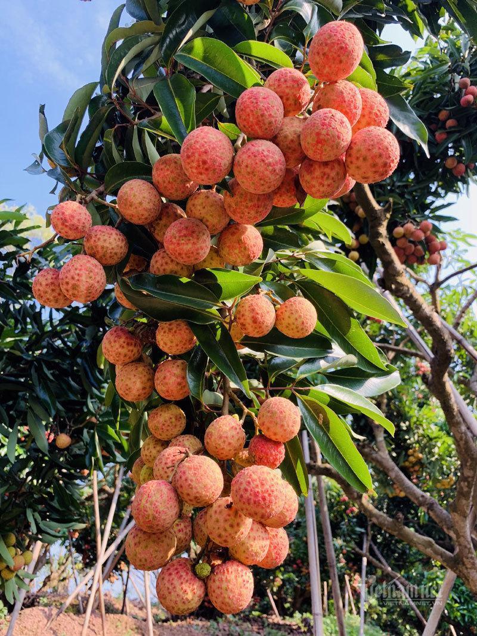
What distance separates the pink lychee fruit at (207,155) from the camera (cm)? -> 37.9
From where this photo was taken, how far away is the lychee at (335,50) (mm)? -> 388
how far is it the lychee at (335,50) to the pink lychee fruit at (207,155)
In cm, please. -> 9.5
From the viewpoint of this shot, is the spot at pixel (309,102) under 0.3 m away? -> no
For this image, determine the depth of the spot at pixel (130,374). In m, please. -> 0.436
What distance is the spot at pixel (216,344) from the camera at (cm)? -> 42.4
